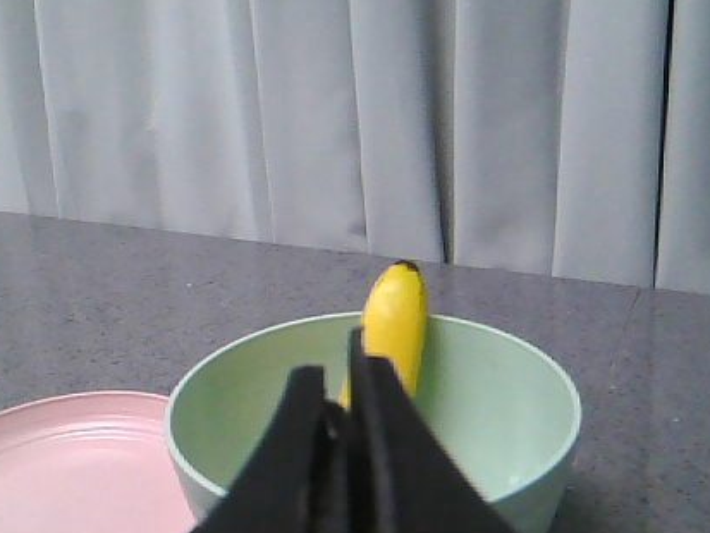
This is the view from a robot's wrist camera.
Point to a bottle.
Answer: No bottle in view
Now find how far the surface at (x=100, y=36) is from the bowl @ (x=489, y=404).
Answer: Approximately 68.4 cm
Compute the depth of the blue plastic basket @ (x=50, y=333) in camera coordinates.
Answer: Not in the image
